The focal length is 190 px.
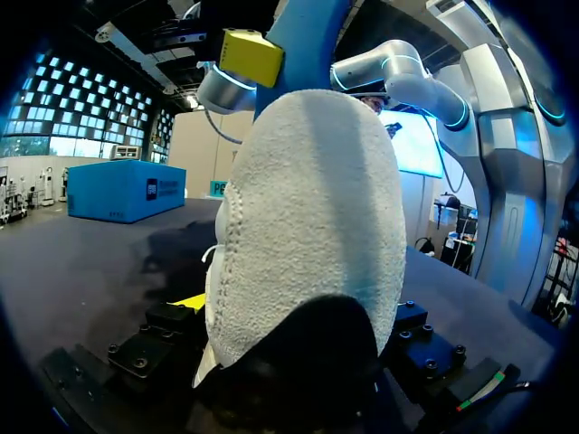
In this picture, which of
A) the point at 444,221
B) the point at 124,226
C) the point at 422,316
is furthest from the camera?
the point at 444,221

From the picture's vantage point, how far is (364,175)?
0.206ft

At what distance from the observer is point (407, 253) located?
1.087 feet

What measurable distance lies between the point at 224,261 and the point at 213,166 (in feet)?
8.335

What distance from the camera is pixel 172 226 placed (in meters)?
0.353

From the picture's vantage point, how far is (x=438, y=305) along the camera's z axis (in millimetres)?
145

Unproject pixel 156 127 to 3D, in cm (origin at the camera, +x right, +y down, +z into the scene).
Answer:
(-495.6, -352.0, 528.8)

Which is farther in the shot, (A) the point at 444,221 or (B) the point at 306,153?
(A) the point at 444,221

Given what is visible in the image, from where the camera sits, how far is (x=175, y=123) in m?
2.196

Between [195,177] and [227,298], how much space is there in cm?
264.2

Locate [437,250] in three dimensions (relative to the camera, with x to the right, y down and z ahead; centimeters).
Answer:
(205.7, 40.5, 202.0)

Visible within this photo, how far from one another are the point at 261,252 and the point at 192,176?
2673 millimetres

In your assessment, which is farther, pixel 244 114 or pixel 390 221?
pixel 244 114

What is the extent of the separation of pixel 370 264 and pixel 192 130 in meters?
2.864

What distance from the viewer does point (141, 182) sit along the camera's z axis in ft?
1.142

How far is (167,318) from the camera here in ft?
0.222

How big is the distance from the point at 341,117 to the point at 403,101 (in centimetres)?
48.0

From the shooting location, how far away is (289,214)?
6.1cm

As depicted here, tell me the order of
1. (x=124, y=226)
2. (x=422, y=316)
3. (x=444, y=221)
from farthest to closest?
(x=444, y=221) > (x=124, y=226) > (x=422, y=316)

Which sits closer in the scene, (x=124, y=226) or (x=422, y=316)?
(x=422, y=316)

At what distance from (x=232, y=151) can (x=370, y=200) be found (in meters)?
2.484

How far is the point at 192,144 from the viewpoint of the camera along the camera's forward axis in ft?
7.385

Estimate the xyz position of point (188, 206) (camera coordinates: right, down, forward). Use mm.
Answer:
(-372, -56, 648)
